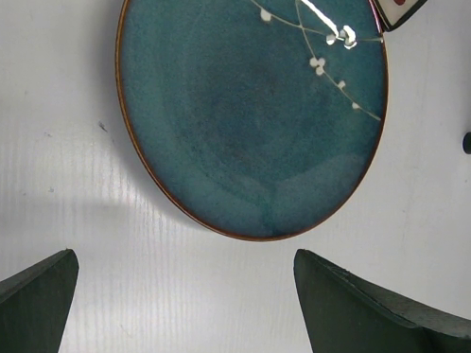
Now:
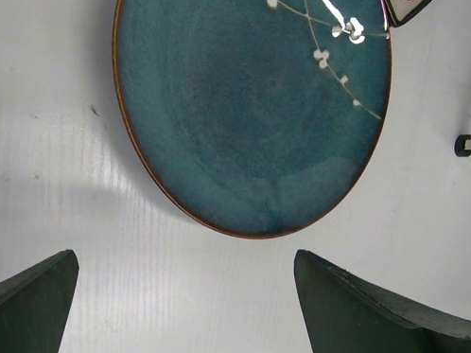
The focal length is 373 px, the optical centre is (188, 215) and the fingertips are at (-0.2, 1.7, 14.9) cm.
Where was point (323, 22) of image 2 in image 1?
[317, 31]
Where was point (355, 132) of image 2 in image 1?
[356, 134]
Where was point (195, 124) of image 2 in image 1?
[198, 134]
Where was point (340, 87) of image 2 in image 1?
[338, 92]
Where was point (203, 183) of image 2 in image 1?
[208, 189]
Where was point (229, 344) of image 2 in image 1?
[243, 347]
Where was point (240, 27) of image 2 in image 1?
[236, 42]
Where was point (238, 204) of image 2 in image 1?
[244, 209]
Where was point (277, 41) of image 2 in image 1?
[273, 52]
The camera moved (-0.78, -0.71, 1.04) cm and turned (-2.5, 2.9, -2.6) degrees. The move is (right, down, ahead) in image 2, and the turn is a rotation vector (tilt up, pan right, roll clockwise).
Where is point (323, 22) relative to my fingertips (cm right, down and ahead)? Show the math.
Match in image 1: (317, 31)
Lens distortion: small
Without the rotation = (317, 31) rotated by (2.5, -2.9, 2.6) degrees = (307, 19)
Parallax in x = 307 - 323 = -16 px
Pixels from centre = 307 - 188 = 119 px
Depth = (focal length * move right - pixels from centre * move ahead) / parallax = (373 * (-0.78) - 119 * 1.04) / (-16) = (-290.94 - 123.76) / (-16) = -414.7 / (-16) = 25.9 cm
Right of the camera: about 9.5 cm
Down from the camera: about -13.6 cm
Offset = (right, down, depth) - fingertips = (9.5, -13.6, 25.9) - (-0.2, 1.7, 14.9) = (9.7, -15.3, 11.0) cm
Is that point where the fingertips would close? no
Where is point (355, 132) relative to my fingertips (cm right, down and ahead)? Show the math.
Match in image 1: (356, 134)
Lens distortion: small
Without the rotation = (356, 134) rotated by (2.5, -2.9, 2.6) degrees = (339, 126)
Parallax in x = 339 - 355 = -16 px
Pixels from centre = 339 - 188 = 151 px
Depth = (focal length * move right - pixels from centre * move ahead) / parallax = (373 * (-0.78) - 151 * 1.04) / (-16) = (-290.94 - 157.04) / (-16) = -447.98 / (-16) = 28.0 cm
Right of the camera: about 12.6 cm
Down from the camera: about -6.4 cm
Offset = (right, down, depth) - fingertips = (12.6, -6.4, 28.0) - (-0.2, 1.7, 14.9) = (12.8, -8.1, 13.1) cm
Is that point where the fingertips would close? no
